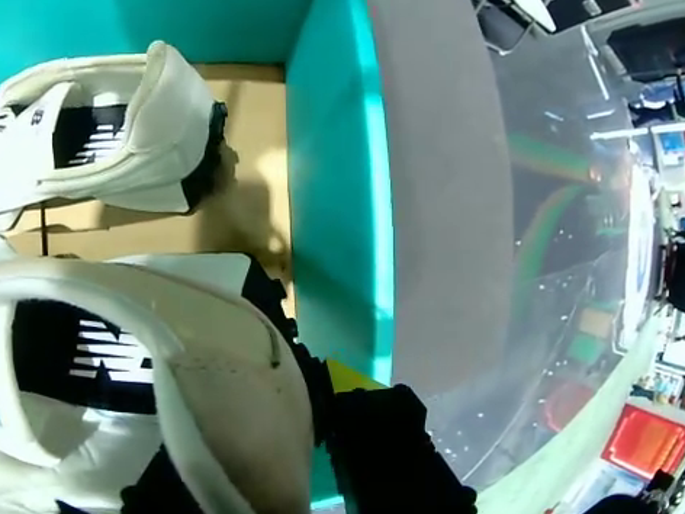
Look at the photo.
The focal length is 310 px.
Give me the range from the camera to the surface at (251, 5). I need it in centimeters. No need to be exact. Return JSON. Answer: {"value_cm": 14}
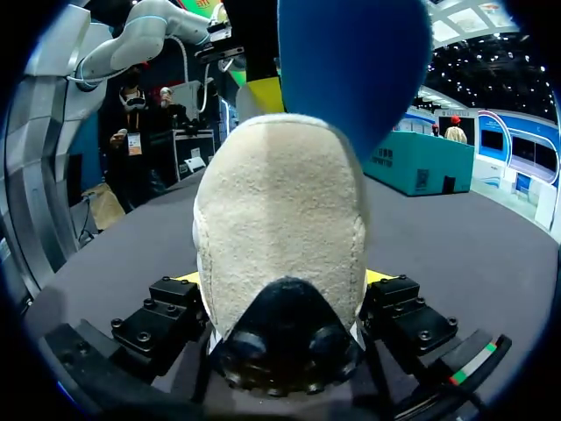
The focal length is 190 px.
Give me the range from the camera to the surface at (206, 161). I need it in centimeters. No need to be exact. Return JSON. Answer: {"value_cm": 238}
